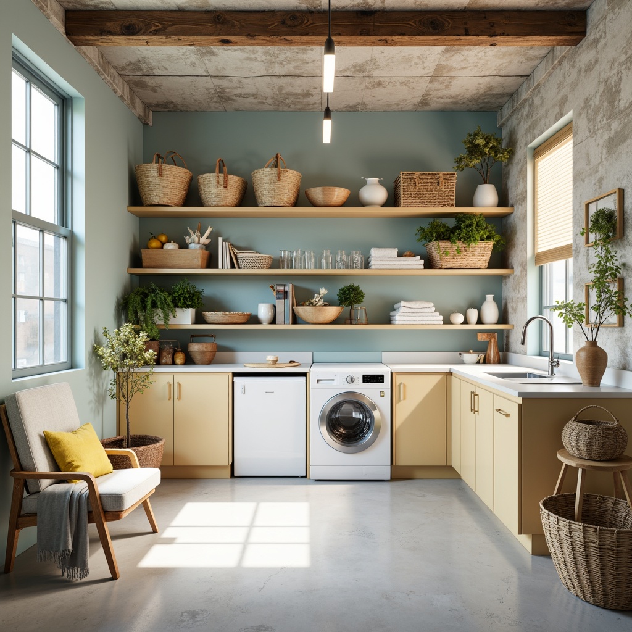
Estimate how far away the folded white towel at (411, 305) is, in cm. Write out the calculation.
Endpoints: (394, 305), (433, 303)
True span ≈ 32.7 cm
Apparent span = sqrt((433 - 394)^2 + (305 - 303)^2) = 39 px
Focal length ≈ 530 px
Distance = focal length * true span / apparent span = 530 * 32.7 / 39 = 444.4 cm
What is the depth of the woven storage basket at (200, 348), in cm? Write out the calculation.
Endpoints: (202, 334), (202, 364)
True span ≈ 25.4 cm
Apparent span = 364 - 334 = 30 px
Distance = focal length * true span / apparent span = 530 * 25.4 / 30 = 448.7 cm
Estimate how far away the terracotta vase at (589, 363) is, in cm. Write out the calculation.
Endpoints: (591, 341), (591, 386)
True span ≈ 24.1 cm
Apparent span = 386 - 341 = 45 px
Distance = focal length * true span / apparent span = 530 * 24.1 / 45 = 283.8 cm
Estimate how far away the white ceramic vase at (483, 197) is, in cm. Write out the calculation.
Endpoints: (472, 198), (498, 198)
True span ≈ 21.1 cm
Apparent span = 498 - 472 = 26 px
Distance = focal length * true span / apparent span = 530 * 21.1 / 26 = 430.1 cm
